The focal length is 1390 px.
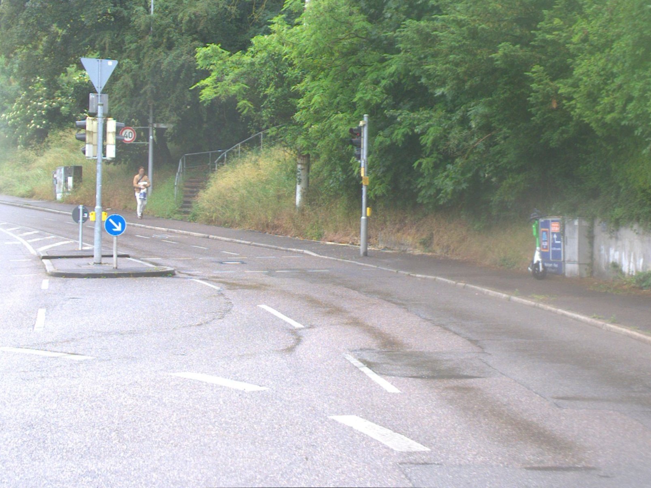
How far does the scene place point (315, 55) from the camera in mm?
34264

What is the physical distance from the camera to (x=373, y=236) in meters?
32.5

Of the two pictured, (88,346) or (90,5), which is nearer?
(88,346)

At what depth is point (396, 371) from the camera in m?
13.5

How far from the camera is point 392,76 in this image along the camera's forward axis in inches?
1313

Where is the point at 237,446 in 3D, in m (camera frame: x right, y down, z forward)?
(-0.58, 1.32, 9.16)

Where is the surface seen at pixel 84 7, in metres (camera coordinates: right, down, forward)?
(-9.16, -8.93, 52.80)

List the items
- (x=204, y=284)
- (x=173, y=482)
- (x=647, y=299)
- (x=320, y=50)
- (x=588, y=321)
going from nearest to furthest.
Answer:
(x=173, y=482)
(x=588, y=321)
(x=647, y=299)
(x=204, y=284)
(x=320, y=50)

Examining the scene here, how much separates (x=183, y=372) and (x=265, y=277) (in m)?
13.8

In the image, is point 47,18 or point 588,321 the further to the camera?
point 47,18

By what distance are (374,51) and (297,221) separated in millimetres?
8019

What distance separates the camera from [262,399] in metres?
11.4

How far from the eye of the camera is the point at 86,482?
8.21 metres

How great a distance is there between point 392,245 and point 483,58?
12057mm

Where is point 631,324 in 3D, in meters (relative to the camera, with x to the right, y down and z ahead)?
(3.80, 1.00, 17.36)

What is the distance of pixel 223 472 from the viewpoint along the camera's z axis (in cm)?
845

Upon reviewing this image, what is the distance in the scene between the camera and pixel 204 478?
8306 mm

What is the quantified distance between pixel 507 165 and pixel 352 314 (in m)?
12.4

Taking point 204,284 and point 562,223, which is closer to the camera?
point 204,284

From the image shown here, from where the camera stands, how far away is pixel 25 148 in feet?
231

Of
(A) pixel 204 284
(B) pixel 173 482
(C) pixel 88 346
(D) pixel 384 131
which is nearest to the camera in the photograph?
(B) pixel 173 482

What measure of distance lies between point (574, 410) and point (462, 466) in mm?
2799

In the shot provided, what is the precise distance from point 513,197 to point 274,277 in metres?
6.17
